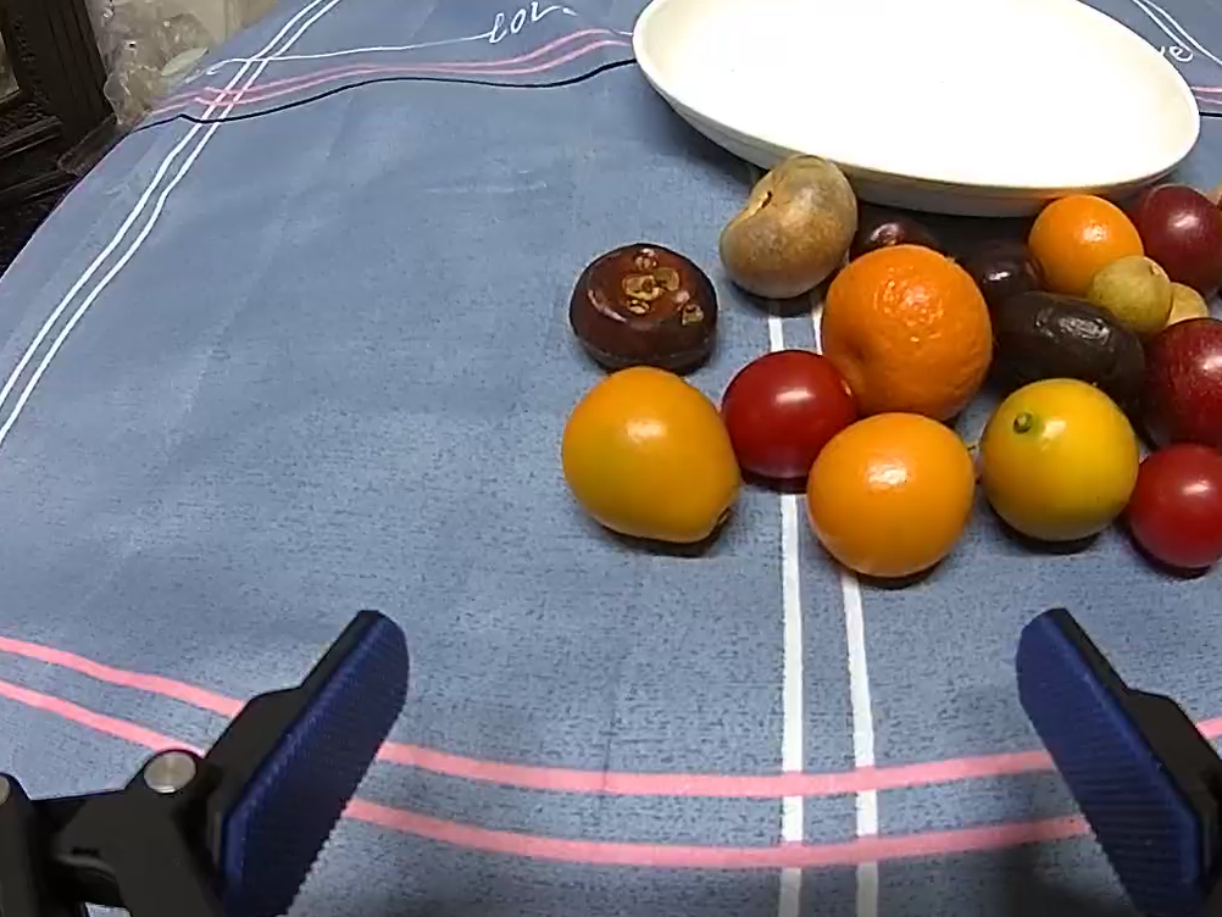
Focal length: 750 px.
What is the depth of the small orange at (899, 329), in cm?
18.5
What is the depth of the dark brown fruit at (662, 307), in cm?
21.1
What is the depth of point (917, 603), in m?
0.158
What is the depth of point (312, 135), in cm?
32.1
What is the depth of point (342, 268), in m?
0.252
